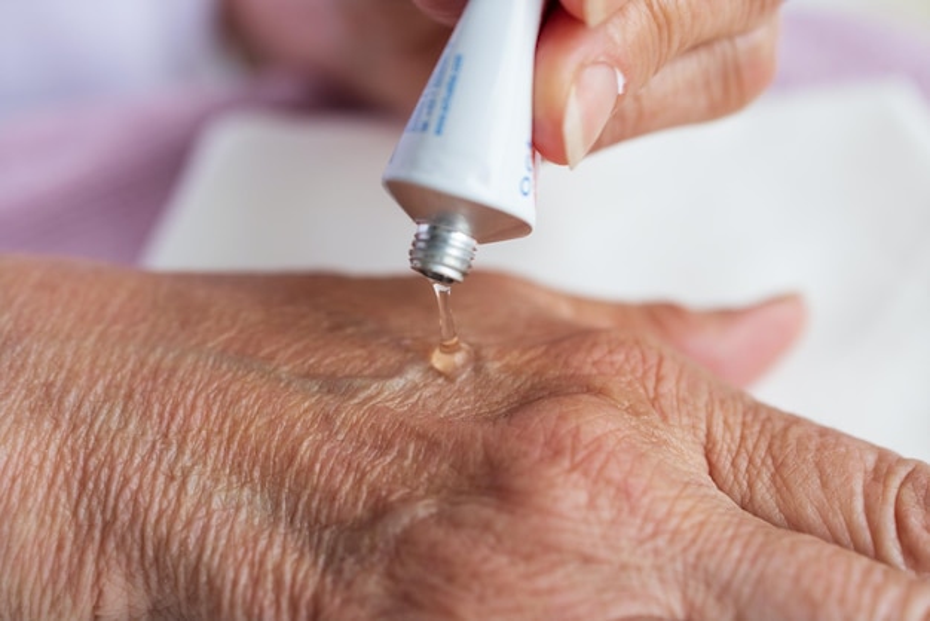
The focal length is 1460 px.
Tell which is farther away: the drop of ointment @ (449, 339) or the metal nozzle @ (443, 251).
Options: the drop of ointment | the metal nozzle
the drop of ointment
